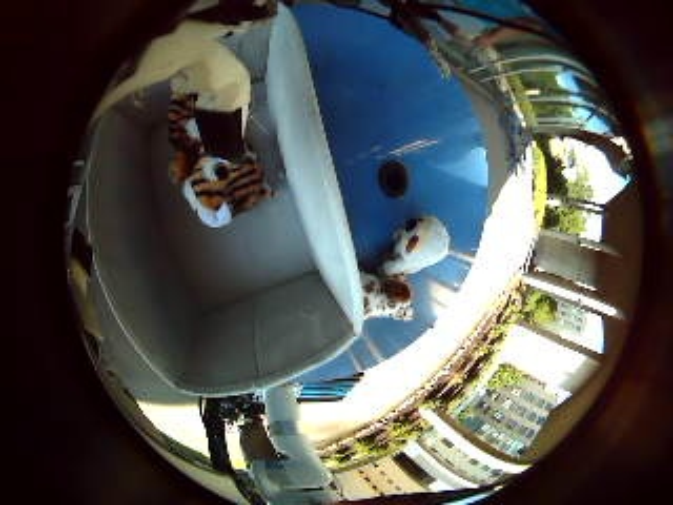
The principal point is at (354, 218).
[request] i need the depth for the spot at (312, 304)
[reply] 17.6cm
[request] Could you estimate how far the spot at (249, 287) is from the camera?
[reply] 20.6cm
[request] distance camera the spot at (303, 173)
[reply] 11.9cm
